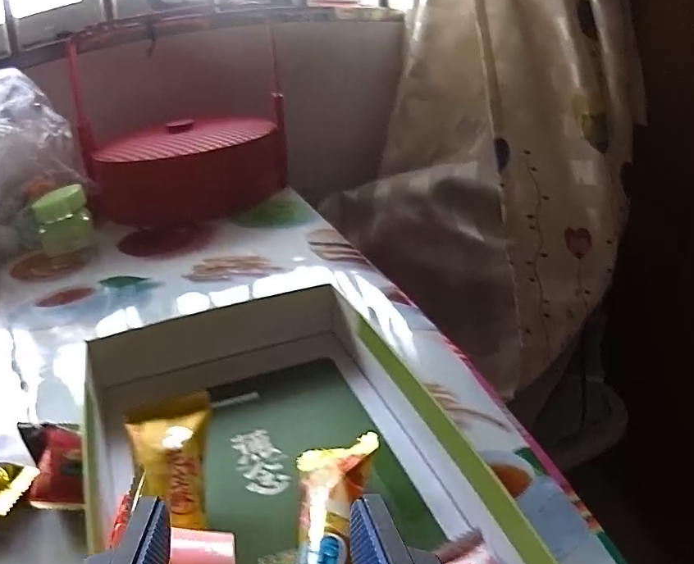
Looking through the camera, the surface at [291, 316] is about 29.4cm away.
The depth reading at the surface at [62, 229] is 41.3cm.
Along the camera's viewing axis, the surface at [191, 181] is 47.6cm out.
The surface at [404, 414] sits 23.6cm from the camera.
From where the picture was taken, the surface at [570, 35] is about 54.0cm away.
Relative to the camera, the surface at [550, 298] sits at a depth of 60.5cm.
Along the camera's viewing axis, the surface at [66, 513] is 18.6cm out.
